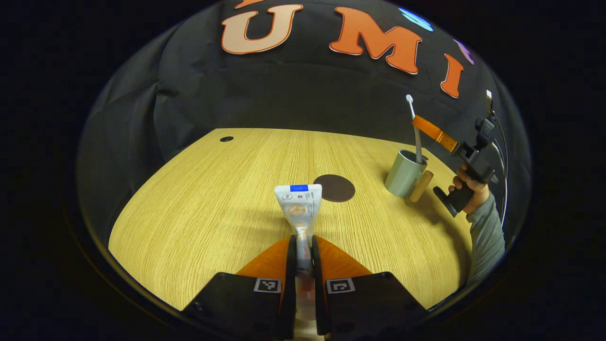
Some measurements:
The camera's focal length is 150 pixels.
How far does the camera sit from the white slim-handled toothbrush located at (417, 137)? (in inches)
8.7 inches

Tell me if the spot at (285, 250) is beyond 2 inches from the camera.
yep

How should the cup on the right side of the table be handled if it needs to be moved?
Keep it upright and move it gently so it doesn't tip over.

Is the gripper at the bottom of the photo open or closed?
Closed on a tube

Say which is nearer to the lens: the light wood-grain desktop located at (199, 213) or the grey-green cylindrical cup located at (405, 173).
the light wood-grain desktop

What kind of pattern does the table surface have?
It has a light wood-grain pattern with fine streaks.

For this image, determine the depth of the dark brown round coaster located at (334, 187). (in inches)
12.0 inches

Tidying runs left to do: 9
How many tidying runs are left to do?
There are 9 tidying runs left to do.

